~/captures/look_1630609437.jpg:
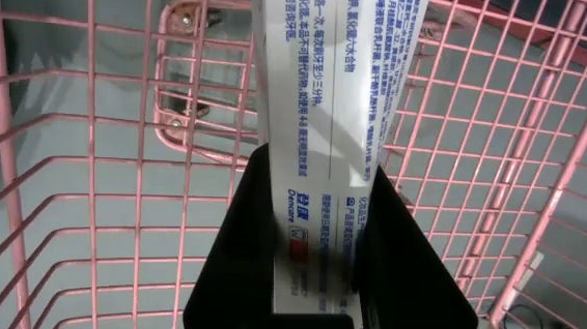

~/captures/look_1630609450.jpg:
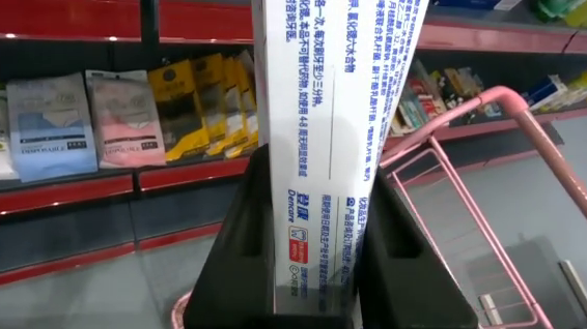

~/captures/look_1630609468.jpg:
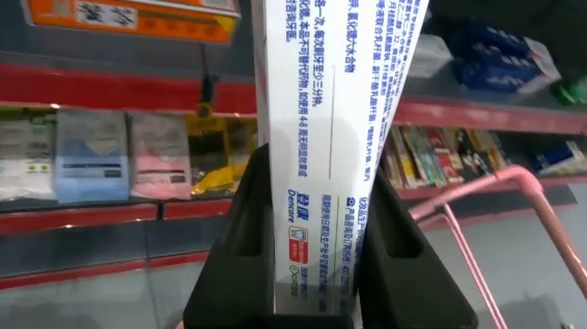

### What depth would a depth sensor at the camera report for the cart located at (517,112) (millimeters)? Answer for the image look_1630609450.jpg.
Around 634 millimeters.

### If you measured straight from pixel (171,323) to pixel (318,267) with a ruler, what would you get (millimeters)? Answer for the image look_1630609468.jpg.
Around 1078 millimeters.

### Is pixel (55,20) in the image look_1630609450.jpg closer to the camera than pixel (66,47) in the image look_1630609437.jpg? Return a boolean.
True

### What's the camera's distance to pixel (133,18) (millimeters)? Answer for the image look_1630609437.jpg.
Around 643 millimeters.

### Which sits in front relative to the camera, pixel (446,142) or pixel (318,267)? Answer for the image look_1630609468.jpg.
Pixel (318,267).

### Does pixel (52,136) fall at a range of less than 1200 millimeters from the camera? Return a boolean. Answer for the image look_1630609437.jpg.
True

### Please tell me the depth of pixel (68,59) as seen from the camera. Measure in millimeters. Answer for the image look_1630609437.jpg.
Around 665 millimeters.

